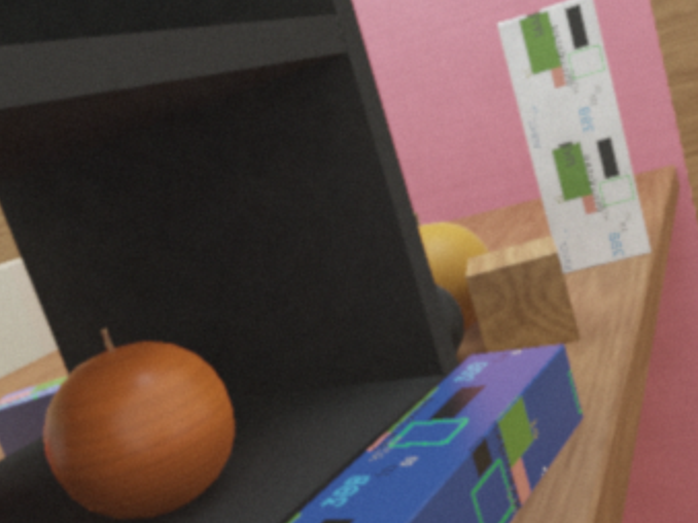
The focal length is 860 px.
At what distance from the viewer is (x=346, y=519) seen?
262 mm

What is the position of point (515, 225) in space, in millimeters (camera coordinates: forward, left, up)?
(949, -185, 39)

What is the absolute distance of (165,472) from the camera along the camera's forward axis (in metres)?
0.340

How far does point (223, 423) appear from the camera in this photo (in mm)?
362

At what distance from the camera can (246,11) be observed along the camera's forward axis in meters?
0.440

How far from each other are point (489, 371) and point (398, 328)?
0.299 ft

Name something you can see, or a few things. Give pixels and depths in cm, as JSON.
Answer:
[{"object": "cube", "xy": [521, 297], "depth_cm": 48.4}]

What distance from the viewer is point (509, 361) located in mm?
367

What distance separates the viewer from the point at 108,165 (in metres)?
0.523

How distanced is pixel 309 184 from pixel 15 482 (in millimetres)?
241

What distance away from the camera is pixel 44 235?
1.883 feet

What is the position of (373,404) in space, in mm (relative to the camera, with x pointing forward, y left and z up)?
(427, -13, -72)

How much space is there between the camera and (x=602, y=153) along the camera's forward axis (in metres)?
0.629
